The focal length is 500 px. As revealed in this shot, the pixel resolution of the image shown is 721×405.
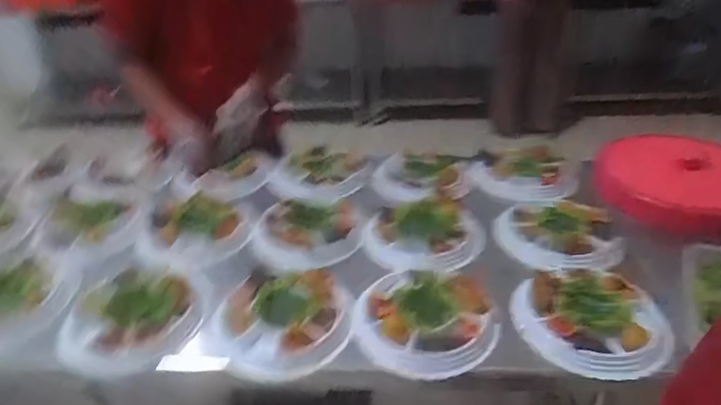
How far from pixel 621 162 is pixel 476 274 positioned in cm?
52.8

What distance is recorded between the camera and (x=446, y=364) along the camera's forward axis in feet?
2.449

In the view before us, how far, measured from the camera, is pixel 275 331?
2.580ft

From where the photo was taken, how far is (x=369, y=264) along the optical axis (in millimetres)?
957

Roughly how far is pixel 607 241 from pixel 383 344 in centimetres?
49.6

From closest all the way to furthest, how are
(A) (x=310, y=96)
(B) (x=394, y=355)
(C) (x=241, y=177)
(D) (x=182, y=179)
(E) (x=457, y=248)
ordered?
(B) (x=394, y=355)
(E) (x=457, y=248)
(C) (x=241, y=177)
(D) (x=182, y=179)
(A) (x=310, y=96)

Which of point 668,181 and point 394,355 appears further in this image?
point 668,181

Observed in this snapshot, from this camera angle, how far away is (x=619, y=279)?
34.79 inches

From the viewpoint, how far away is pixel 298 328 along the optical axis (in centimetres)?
79.1

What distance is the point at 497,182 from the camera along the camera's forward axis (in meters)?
1.172

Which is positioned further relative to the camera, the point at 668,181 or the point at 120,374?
the point at 668,181

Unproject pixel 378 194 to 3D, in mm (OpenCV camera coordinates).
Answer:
(43, -18, 1169)

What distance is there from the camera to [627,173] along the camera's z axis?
1.200m

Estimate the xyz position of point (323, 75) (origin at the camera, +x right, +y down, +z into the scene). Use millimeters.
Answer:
(-205, -703, 2782)

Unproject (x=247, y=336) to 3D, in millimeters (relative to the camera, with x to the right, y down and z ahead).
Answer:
(-178, 211, 793)

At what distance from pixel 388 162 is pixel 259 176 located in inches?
12.10

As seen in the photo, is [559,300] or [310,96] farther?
[310,96]

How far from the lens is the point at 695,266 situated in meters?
0.815

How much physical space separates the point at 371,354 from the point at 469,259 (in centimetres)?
31.1

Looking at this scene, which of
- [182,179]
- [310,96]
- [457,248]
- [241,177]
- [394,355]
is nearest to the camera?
[394,355]

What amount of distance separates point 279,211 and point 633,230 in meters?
0.705

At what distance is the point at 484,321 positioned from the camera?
788 millimetres

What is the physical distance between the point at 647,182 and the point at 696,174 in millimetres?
113
